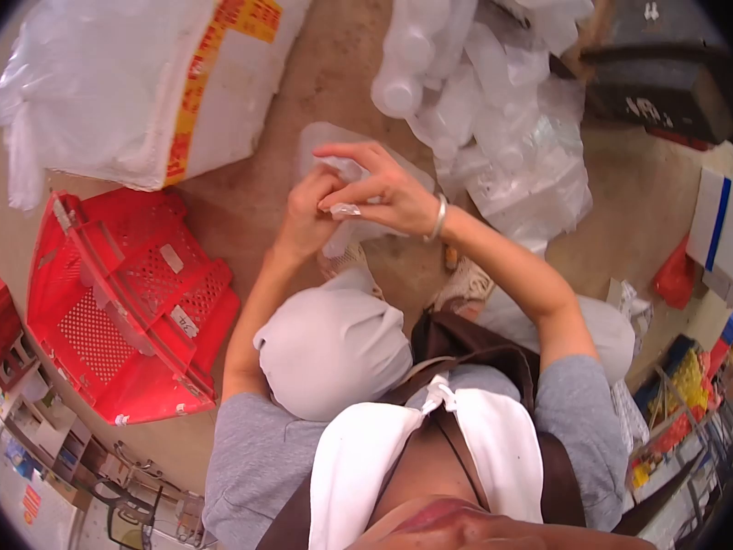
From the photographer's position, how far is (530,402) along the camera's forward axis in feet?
0.719

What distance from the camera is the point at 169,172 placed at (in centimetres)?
21.5

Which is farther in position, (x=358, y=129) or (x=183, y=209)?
(x=183, y=209)

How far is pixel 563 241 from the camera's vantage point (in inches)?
23.18

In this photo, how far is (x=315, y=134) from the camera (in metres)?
0.404

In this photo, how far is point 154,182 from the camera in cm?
21.5

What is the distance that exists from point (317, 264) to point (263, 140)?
0.274 m

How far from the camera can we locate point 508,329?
1.369 ft

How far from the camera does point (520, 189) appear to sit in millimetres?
499

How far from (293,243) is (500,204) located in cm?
43.2

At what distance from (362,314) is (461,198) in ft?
1.328

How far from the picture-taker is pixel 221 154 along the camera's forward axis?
1.043 ft

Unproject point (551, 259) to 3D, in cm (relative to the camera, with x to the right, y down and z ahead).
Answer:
(46.6, -3.7, 60.0)

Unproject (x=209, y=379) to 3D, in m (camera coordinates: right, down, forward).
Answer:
(-0.264, 0.178, 0.399)

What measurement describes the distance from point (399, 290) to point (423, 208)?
37.8 centimetres

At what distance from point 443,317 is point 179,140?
389mm

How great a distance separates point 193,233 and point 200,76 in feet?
1.414

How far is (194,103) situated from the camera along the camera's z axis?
0.202 metres

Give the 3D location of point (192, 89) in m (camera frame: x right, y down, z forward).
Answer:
(-0.165, -0.176, 0.186)
